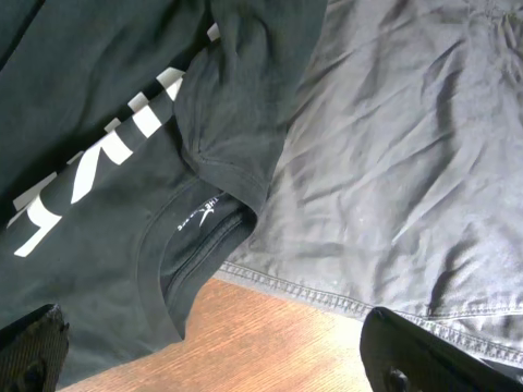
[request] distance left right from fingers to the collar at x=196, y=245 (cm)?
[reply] Roughly 1.6 centimetres left for the collar at x=196, y=245.
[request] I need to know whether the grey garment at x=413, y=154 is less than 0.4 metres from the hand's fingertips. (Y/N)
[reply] Y
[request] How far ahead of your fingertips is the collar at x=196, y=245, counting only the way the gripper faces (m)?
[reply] That'd be 0.187 metres.
